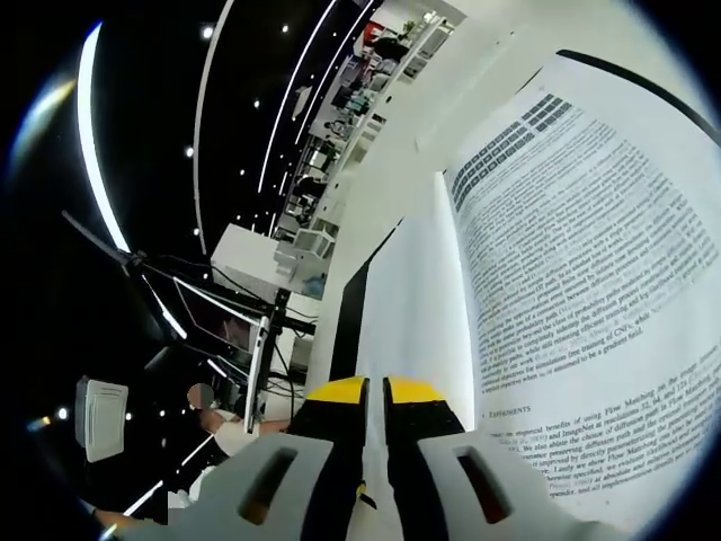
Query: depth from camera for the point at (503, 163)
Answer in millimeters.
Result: 134 mm.
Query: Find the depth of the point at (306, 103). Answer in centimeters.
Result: 481.6 cm.
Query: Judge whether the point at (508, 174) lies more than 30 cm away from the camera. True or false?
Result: False.
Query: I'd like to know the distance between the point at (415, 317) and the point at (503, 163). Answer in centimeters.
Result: 13.5 cm.
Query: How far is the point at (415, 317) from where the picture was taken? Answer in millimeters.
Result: 187 mm.
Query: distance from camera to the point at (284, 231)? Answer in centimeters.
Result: 532.0 cm.
